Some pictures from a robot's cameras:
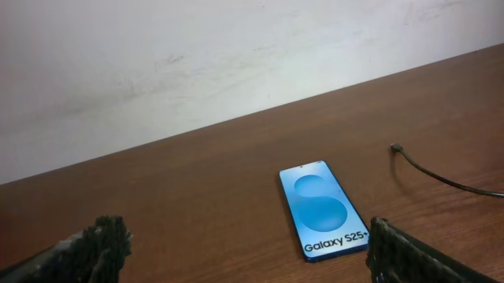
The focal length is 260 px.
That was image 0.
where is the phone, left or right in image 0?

right

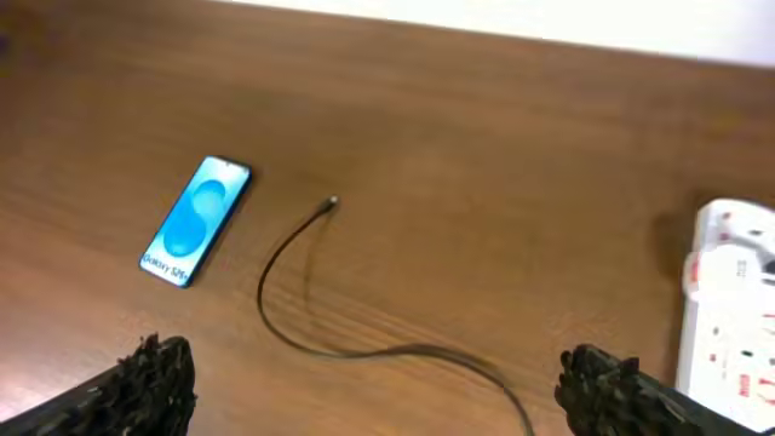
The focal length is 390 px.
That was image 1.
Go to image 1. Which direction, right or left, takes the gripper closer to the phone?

left

